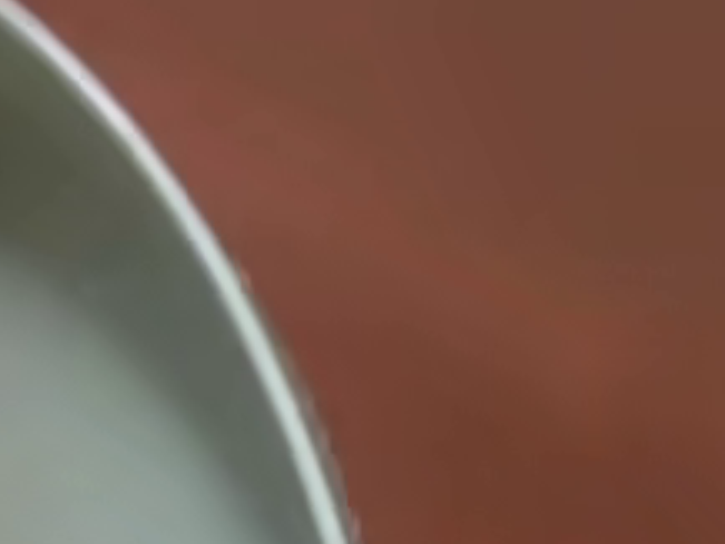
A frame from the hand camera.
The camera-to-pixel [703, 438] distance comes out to 44.7 cm.
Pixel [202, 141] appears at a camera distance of 48.2 cm.
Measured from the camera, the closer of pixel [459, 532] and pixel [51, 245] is pixel [51, 245].
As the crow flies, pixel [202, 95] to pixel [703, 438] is 26.8 cm.
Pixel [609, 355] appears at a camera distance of 46.7 cm.
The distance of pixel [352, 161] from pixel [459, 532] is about 18.9 cm.
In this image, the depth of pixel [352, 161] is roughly 49.1 cm.
